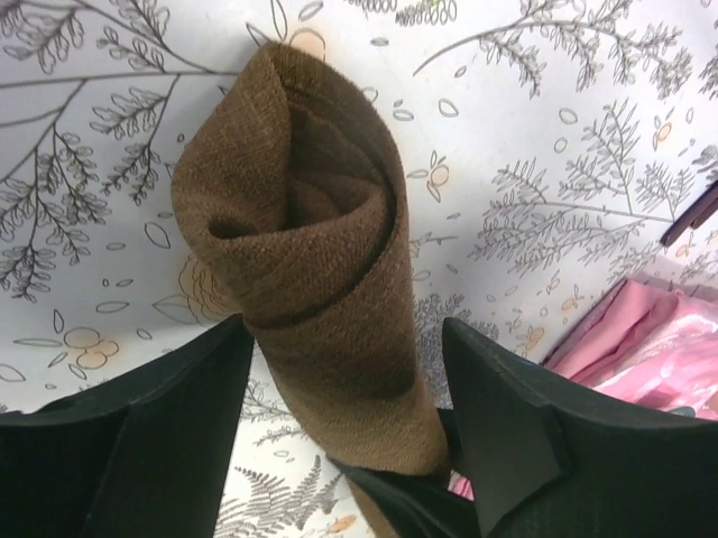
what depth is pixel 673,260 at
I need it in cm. 26.8cm
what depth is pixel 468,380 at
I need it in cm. 11.8cm
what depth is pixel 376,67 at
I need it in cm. 12.4cm
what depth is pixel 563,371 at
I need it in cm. 26.7cm
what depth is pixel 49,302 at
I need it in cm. 12.4cm
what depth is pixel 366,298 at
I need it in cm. 10.9cm
